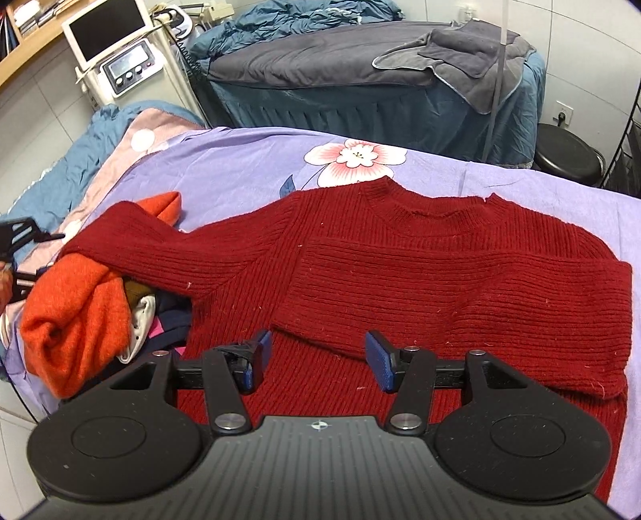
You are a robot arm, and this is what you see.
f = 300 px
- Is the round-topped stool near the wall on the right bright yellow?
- No, the round-topped stool near the wall is black.
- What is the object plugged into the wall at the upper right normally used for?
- The plug is normally used to connect an electrical device to a power supply.
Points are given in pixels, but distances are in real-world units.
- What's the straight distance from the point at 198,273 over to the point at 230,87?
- 127.3cm.
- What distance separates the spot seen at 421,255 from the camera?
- 32.0cm.
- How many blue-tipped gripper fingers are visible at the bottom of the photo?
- Two fingers
